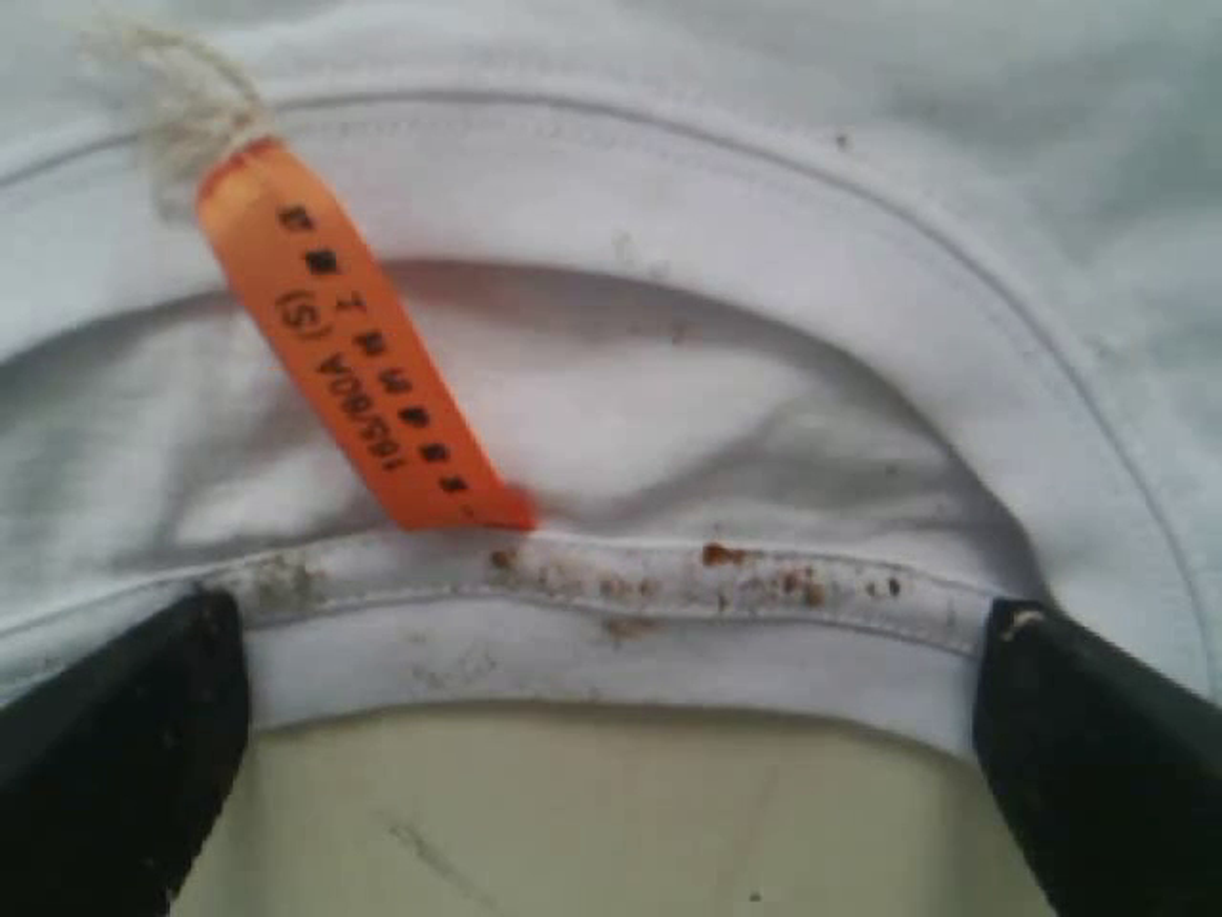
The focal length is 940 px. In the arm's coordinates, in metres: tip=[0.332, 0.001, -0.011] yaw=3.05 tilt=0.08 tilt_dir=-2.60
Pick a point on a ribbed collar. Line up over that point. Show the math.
Ribbed collar: pixel (631, 619)
Spot straight below the gripper: (618, 651)
Offset right in the picture ≈ 0.003 m
Offset up in the picture ≈ 0.005 m
Picture right, in the arm's axes = (cos(yaw), sin(yaw)) = (cos(3.05), sin(3.05)) = (-0.996, 0.091)
Picture up, in the arm's axes = (-sin(yaw), cos(yaw)) = (-0.091, -0.996)
Move = offset right × picture right + offset up × picture up = 0.003 × (-0.996, 0.091) + 0.005 × (-0.091, -0.996) = (-0.003, -0.005) m
Target = tip + move = (0.332, 0.001) + (-0.003, -0.005) = (0.329, -0.004) m
Length of the move = √((-0.003)² + (-0.005)²) = 0.006 m
Lined up to begin with (within 0.02 m)? 0.006 < 0.02, so yes
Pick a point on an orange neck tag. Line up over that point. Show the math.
Orange neck tag: pixel (354, 335)
Spot straight below the gripper: (618, 651)
Offset right in the picture ≈ -0.028 m
Offset up in the picture ≈ 0.046 m
Picture right, in the arm's axes = (cos(yaw), sin(yaw)) = (cos(3.05), sin(3.05)) = (-0.996, 0.091)
Picture up, in the arm's axes = (-sin(yaw), cos(yaw)) = (-0.091, -0.996)
Move = offset right × picture right + offset up × picture up = -0.028 × (-0.996, 0.091) + 0.046 × (-0.091, -0.996) = (0.024, -0.048) m
Target = tip + move = (0.332, 0.001) + (0.024, -0.048) = (0.356, -0.047) m
Length of the move = √(0.024² + (-0.048)²) = 0.054 m
Lined up to begin with (within 0.02 m)? 0.054 ≥ 0.02, so no
